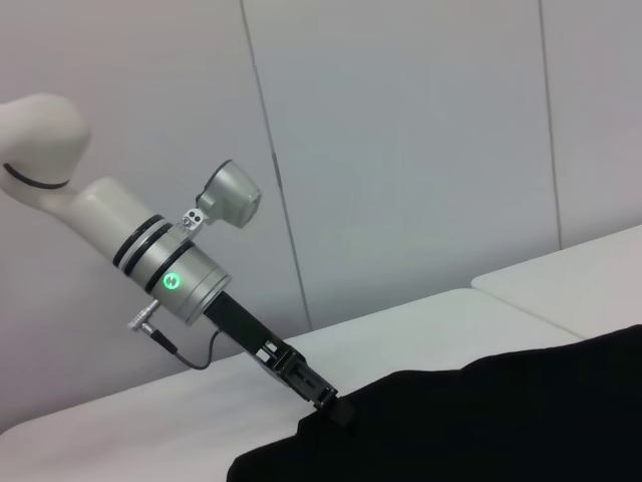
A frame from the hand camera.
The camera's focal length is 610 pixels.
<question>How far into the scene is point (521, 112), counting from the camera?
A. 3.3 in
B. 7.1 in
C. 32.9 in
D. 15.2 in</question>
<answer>C</answer>
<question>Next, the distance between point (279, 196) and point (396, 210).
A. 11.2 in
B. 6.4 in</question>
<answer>B</answer>
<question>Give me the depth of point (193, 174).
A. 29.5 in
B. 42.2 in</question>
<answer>A</answer>
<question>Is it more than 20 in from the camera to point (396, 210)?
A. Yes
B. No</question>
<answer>A</answer>
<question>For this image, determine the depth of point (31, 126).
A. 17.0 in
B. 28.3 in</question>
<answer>A</answer>
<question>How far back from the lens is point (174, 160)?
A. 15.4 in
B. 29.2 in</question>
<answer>B</answer>
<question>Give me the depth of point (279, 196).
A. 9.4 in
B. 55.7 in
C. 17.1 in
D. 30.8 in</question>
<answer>D</answer>
